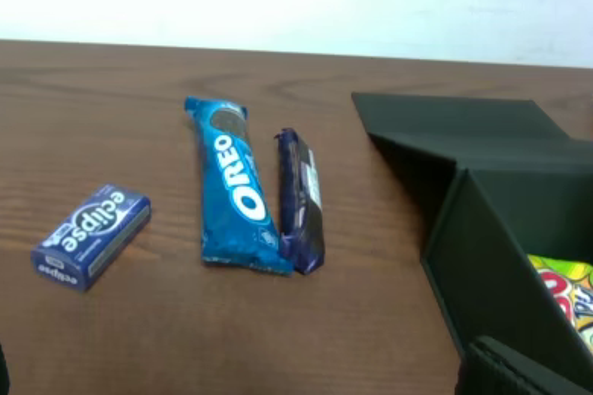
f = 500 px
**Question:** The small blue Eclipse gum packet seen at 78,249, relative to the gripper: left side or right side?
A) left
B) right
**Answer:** A) left

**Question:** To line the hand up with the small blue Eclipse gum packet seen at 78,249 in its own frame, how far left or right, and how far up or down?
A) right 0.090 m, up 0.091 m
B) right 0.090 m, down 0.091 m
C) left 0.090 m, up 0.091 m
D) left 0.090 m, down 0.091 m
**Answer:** D) left 0.090 m, down 0.091 m

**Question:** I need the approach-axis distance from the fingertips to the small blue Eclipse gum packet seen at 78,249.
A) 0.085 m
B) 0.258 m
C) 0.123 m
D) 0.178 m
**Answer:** D) 0.178 m

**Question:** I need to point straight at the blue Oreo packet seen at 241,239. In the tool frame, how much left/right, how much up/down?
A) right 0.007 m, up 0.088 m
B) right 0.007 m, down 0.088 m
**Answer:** B) right 0.007 m, down 0.088 m

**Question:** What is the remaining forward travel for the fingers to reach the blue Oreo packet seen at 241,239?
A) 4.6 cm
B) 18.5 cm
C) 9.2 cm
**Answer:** B) 18.5 cm

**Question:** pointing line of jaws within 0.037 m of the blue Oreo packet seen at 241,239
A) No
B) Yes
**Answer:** A) No

